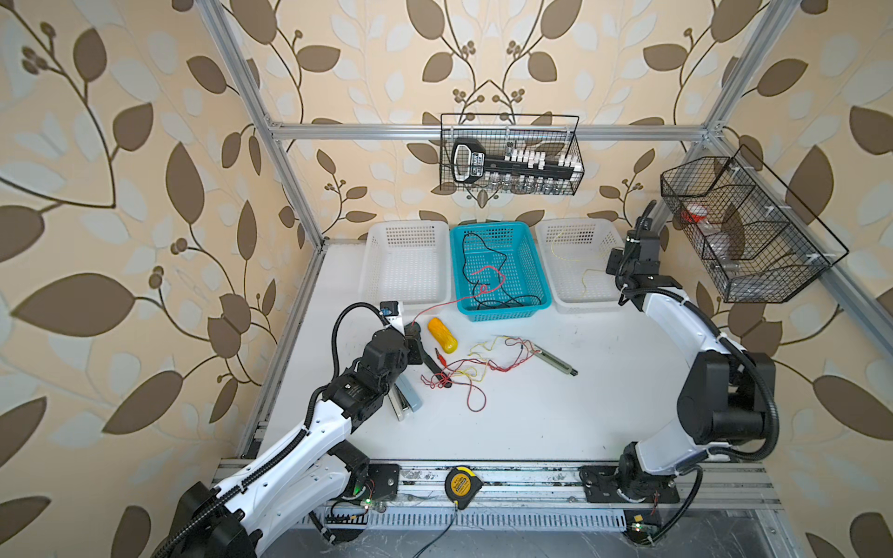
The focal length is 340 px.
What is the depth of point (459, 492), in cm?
71.6
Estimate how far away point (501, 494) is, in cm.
74.5
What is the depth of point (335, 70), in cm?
82.8
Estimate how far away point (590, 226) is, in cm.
115.7
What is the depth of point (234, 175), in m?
0.833
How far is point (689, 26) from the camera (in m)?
0.763
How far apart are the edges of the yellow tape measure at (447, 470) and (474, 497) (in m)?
0.075
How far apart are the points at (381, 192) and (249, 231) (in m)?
0.391
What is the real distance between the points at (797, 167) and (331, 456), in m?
1.091
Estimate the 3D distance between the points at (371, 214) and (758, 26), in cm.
110.5
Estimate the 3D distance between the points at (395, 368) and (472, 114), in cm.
67.9
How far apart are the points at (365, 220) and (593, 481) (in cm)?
99.5
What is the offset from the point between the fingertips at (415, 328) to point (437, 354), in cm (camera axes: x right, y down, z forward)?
4.3, 9.3, 13.5
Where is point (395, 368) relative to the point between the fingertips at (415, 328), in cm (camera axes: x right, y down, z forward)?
-1.3, 4.4, -18.9
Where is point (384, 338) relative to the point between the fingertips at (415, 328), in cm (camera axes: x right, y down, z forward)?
-2.8, -1.4, -20.5
